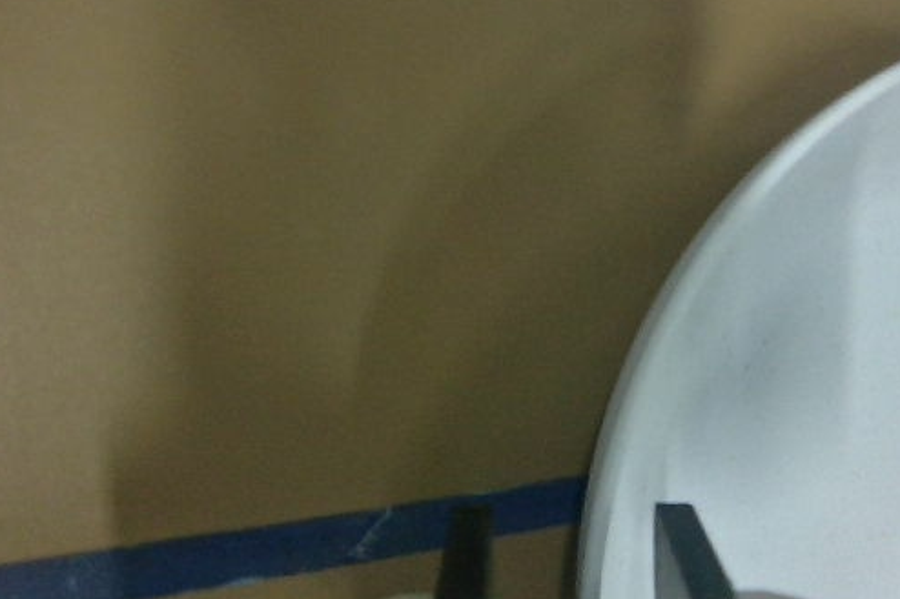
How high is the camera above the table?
5.6 inches
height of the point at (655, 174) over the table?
0.0 inches
